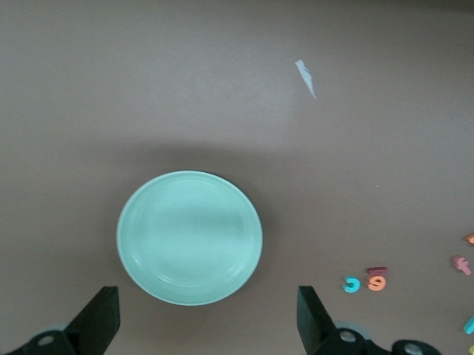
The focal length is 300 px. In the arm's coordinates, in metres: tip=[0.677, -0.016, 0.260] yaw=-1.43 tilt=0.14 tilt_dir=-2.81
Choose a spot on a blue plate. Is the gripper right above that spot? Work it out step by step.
Blue plate: at (190, 229)
Where the gripper would land: (215, 183)
Offset right in the image ≈ -0.038 m
Offset up in the image ≈ -0.069 m
Image right, in the arm's axes = (cos(yaw), sin(yaw)) = (cos(-1.43), sin(-1.43)) = (0.140, -0.990)
Image up, in the arm's axes = (-sin(yaw), cos(yaw)) = (0.990, 0.140)
Move = offset right × image right + offset up × image up = -0.038 × (0.140, -0.990) + (-0.069) × (0.990, 0.140) = (-0.074, 0.028) m
New position = tip + move = (0.677, -0.016) + (-0.074, 0.028) = (0.603, 0.012) m
Distance to move = √((-0.074)² + 0.028²) = 0.079 m
Lined up (within 0.02 m)? 0.079 ≥ 0.02, so no
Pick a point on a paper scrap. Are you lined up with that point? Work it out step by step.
Paper scrap: at (304, 72)
Where the gripper would land: (215, 183)
Offset right in the image ≈ 0.123 m
Offset up in the image ≈ 0.144 m
Image right, in the arm's axes = (cos(yaw), sin(yaw)) = (cos(-1.43), sin(-1.43)) = (0.140, -0.990)
Image up, in the arm's axes = (-sin(yaw), cos(yaw)) = (0.990, 0.140)
Move = offset right × image right + offset up × image up = 0.123 × (0.140, -0.990) + 0.144 × (0.990, 0.140) = (0.160, -0.102) m
New position = tip + move = (0.677, -0.016) + (0.160, -0.102) = (0.837, -0.118) m
Distance to move = √(0.160² + (-0.102)²) = 0.190 m
Lined up (within 0.02 m)? 0.190 ≥ 0.02, so no
